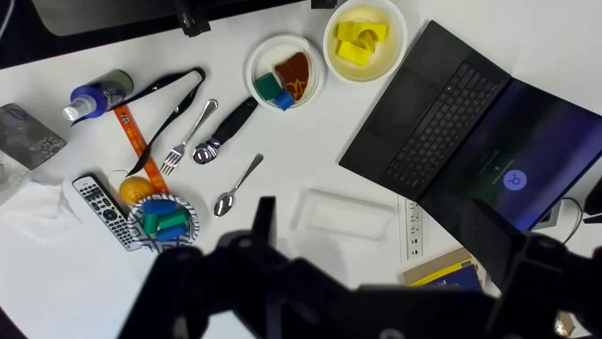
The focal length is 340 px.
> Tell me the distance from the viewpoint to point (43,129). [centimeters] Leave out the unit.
65.5
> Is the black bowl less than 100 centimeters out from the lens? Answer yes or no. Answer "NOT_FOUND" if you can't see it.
NOT_FOUND
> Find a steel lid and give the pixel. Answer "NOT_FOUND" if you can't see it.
NOT_FOUND
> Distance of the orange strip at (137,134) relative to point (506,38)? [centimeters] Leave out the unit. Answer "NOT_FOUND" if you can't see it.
75.5
